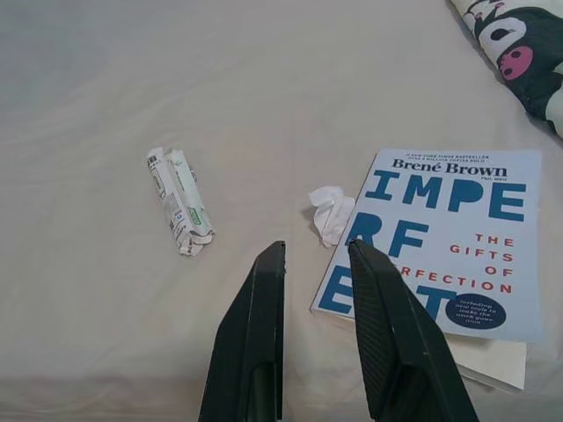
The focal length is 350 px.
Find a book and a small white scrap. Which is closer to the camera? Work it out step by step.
Book: at (450, 214), depth ≈ 29.3 cm
Small white scrap: at (186, 215), depth ≈ 33.7 cm
Comparison: 29.3 < 33.7
Closer: book
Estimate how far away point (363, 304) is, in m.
0.093
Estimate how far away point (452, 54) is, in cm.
47.2
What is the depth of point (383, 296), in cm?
7.9
